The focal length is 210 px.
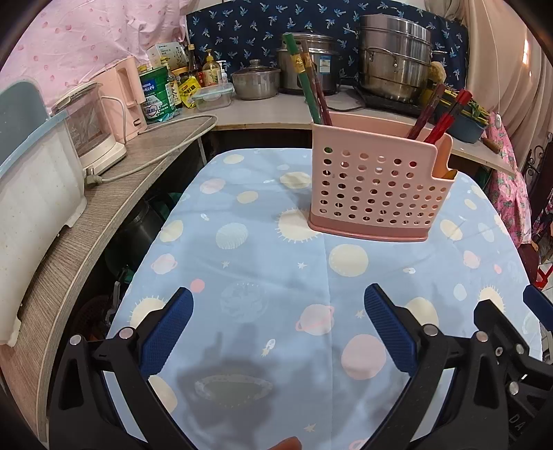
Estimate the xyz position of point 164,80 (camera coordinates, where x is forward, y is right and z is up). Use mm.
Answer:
(520, -379, 486)

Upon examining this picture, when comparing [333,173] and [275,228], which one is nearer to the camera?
[333,173]

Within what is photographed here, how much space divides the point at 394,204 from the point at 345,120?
0.383ft

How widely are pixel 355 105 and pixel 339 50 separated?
0.440 meters

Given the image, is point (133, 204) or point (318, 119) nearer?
point (318, 119)

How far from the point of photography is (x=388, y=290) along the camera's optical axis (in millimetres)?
215

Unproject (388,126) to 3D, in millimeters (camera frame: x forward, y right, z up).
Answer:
(217, 139, 121)

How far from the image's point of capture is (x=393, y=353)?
0.069 metres

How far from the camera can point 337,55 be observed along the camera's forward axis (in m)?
0.597

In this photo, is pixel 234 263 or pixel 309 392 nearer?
pixel 309 392

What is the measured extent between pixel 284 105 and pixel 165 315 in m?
0.682

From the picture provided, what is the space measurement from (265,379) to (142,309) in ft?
0.560

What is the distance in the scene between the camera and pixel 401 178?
20.0 cm

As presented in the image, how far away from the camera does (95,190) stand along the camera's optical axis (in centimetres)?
30.4

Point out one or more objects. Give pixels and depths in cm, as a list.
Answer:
- planet-print tablecloth (263, 242): 27.8 cm

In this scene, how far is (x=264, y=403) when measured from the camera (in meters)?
0.145

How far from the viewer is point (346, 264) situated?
245 mm

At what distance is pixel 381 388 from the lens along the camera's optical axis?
0.141m
